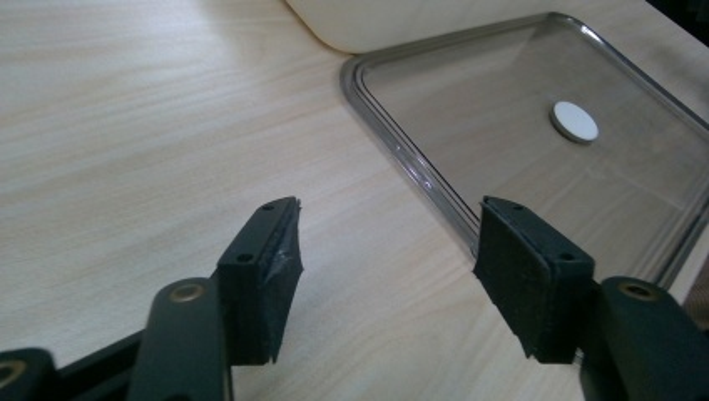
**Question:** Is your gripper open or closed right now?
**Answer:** It's open.

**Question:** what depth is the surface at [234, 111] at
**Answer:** 17.5 centimetres.

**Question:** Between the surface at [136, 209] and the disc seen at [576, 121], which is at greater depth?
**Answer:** The disc seen at [576, 121].

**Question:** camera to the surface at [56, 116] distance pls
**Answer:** 14.7 centimetres.

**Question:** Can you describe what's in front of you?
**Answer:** My open black gripper is over a pale wood-grain surface, with a clear tray holding a small white disc to the right and part of a cream-coloured object at the top.

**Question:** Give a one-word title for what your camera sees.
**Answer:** Tabletop

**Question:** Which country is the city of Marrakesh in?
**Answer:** Marrakesh is in Morocco.

